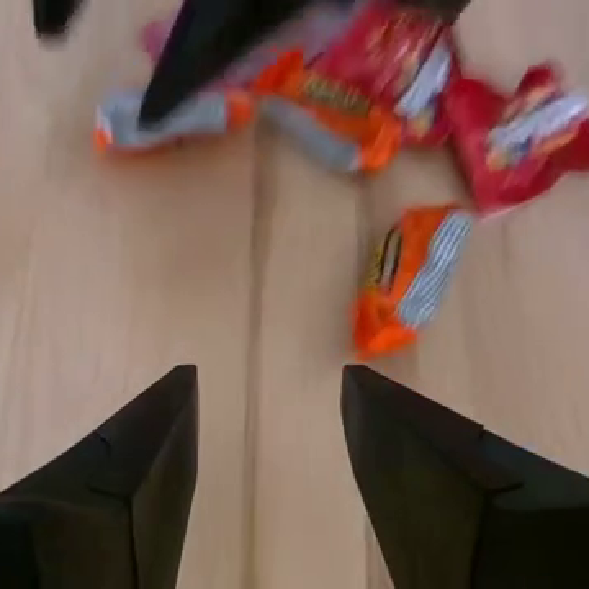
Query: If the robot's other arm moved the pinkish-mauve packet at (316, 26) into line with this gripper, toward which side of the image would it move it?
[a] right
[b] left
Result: b
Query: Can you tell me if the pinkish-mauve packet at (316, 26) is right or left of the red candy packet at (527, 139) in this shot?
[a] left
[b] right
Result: a
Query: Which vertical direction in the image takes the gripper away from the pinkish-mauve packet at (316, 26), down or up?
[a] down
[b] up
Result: a
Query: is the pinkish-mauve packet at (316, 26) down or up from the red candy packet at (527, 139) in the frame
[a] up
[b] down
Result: a
